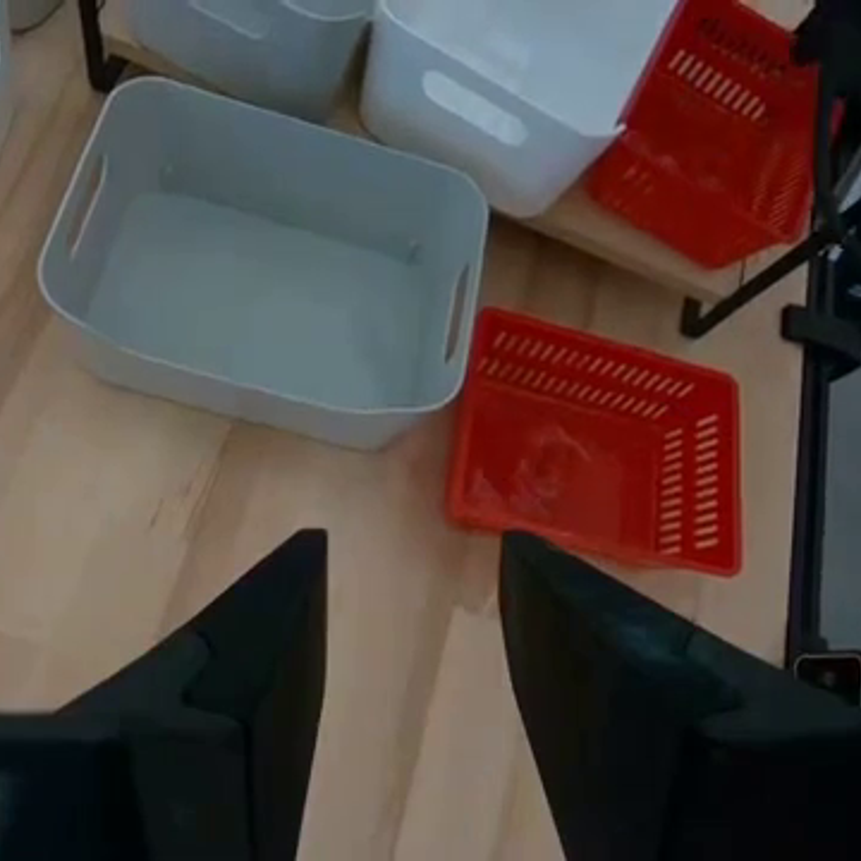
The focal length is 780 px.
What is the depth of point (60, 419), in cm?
39.3
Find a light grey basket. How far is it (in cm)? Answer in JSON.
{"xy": [261, 254], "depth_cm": 44.9}
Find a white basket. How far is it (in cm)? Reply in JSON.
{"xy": [501, 75], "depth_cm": 37.4}
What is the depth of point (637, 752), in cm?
6.8
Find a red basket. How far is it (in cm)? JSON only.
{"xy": [596, 426], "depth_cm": 45.9}
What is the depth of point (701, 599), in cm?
43.9
